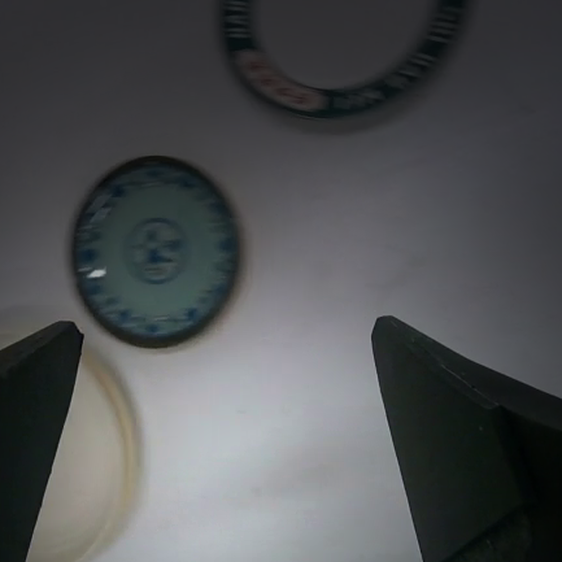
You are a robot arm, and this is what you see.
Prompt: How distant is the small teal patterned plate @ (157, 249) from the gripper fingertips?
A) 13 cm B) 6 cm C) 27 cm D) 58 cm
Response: C

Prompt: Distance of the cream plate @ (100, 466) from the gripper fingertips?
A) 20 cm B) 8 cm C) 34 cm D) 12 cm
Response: C

